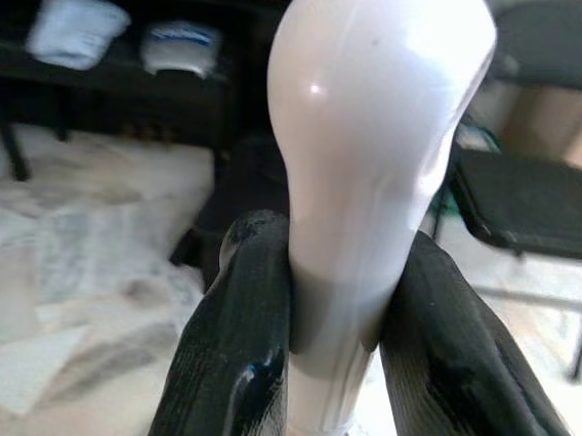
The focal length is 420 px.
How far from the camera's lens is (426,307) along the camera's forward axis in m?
0.063

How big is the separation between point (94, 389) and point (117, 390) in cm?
4.2

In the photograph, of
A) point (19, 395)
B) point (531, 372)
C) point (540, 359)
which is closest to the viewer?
point (531, 372)

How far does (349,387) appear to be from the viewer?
0.302 feet

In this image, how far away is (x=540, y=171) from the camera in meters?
0.909

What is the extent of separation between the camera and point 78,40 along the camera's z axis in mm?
885

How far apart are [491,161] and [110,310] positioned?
2.944 ft

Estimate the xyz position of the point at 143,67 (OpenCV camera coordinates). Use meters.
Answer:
(-0.322, -0.332, 0.911)

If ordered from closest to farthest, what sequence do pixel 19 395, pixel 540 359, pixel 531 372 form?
pixel 531 372
pixel 19 395
pixel 540 359

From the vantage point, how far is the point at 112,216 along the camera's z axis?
1100 mm

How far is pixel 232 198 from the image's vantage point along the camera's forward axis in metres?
0.906

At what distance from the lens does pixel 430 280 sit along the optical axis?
0.218 ft

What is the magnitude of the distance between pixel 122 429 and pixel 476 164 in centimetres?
87.9

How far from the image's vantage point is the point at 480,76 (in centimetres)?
6.2

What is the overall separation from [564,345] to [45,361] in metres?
1.154

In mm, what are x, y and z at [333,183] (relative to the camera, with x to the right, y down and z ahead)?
(6, -5, 60)

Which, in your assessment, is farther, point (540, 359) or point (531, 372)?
point (540, 359)

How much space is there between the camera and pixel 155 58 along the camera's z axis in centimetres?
90.6

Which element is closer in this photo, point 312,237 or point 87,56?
point 312,237

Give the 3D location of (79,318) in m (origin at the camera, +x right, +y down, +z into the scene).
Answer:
(-0.445, 0.212, 0.889)

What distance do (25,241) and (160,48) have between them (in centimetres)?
56.0

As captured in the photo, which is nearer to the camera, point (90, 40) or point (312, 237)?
point (312, 237)

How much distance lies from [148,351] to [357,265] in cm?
88.7
